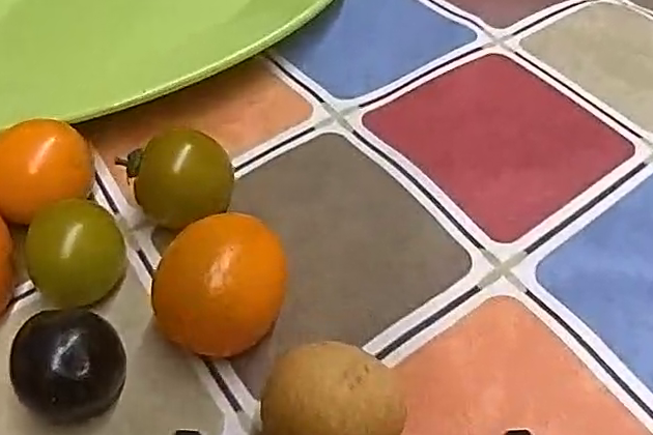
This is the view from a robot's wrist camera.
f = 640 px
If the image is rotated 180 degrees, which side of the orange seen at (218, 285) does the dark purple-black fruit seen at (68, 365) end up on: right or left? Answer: Right.
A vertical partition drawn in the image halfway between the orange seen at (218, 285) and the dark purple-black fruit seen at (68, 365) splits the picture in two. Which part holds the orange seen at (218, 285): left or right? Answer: Right.
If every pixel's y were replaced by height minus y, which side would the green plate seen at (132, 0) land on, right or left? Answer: Left.
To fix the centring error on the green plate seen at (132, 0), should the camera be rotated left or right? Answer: Left.
